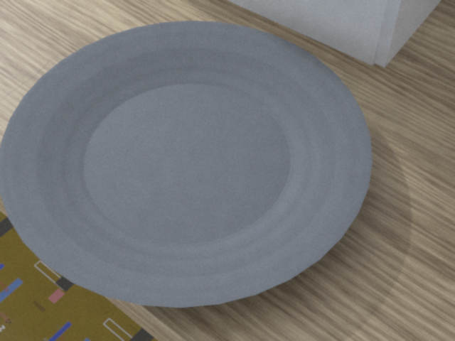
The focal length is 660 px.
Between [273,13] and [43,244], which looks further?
[273,13]

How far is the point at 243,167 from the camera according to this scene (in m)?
0.445

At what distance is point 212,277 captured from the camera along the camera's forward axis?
38.1 centimetres

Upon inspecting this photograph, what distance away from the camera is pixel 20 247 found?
3.897 ft

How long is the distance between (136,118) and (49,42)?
0.115m

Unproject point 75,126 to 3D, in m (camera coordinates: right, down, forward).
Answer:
(-0.106, -0.030, 0.463)

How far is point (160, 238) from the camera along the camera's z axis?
0.410 metres

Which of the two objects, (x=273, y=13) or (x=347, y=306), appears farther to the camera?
(x=273, y=13)

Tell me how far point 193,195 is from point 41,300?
0.779 m

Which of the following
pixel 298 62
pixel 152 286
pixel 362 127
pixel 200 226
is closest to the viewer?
pixel 152 286

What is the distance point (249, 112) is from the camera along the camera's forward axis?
0.476 meters

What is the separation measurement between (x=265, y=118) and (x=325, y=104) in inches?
1.70

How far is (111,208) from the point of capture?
1.392 feet

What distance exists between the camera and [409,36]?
1.738 feet

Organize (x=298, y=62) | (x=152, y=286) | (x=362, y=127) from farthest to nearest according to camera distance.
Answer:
(x=298, y=62) → (x=362, y=127) → (x=152, y=286)

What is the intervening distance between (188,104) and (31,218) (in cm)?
14.3

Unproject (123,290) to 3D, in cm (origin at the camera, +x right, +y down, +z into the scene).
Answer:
(-5.8, 6.7, 37.0)

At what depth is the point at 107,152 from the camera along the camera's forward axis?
45.3cm

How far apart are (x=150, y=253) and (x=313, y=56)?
0.194 m

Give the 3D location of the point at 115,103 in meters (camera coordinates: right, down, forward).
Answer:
(-0.081, -0.049, 0.481)

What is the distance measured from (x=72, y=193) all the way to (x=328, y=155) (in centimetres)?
16.9

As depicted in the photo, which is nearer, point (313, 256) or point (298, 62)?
point (313, 256)

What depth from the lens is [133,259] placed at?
0.393 m
